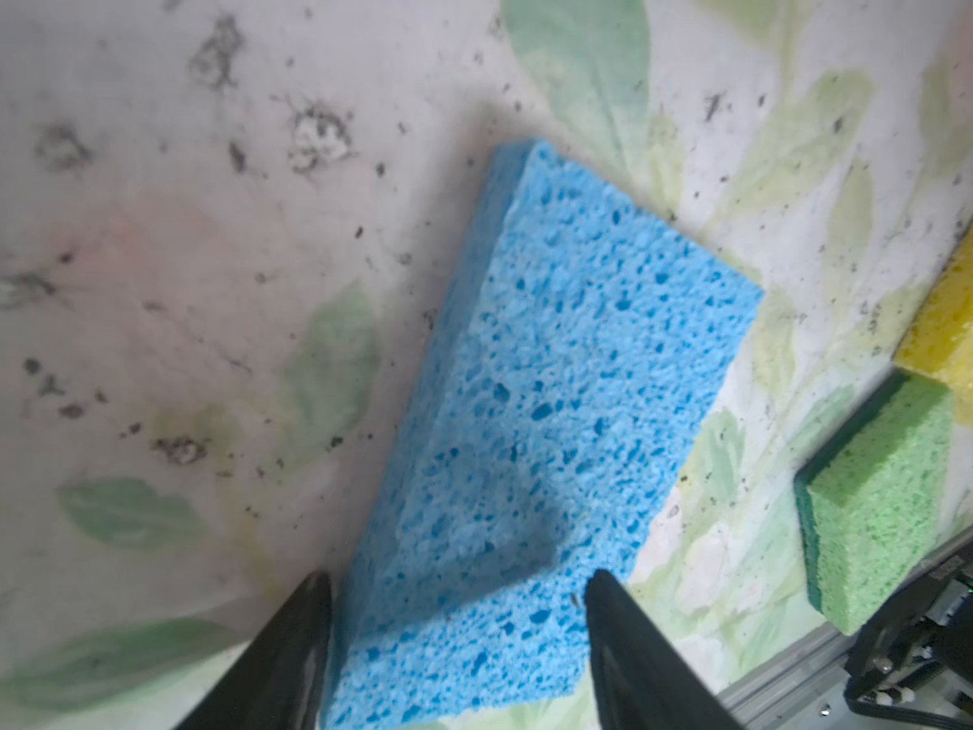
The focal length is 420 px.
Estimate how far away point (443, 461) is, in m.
0.080
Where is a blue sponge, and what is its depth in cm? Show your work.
Pixel: (550, 400)
Edge pixels: (456, 714), (636, 207)
Apparent span = √((636 − 456)² + (714 − 207)²) = 538 px
Real span ≈ 11.6 cm
Distance = focal length × real span / apparent span = 420 × 11.6 / 538 = 9.1 cm
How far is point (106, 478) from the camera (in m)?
0.072
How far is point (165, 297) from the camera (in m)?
0.067
